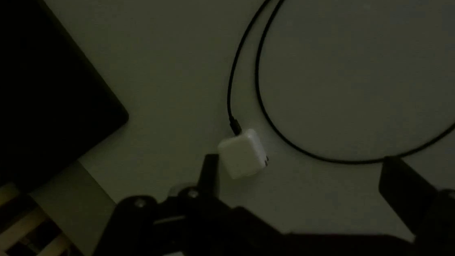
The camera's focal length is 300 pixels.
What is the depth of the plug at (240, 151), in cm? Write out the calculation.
Real size: about 4.5 cm
Endpoints: (234, 137), (251, 175)
Apparent size = sqrt((251 - 234)^2 + (175 - 137)^2) = 42 px
Depth = focal length * real size / apparent size = 300 * 4.5 / 42 = 32.1 cm
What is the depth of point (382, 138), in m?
0.32
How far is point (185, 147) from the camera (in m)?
0.37
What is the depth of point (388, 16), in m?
0.28
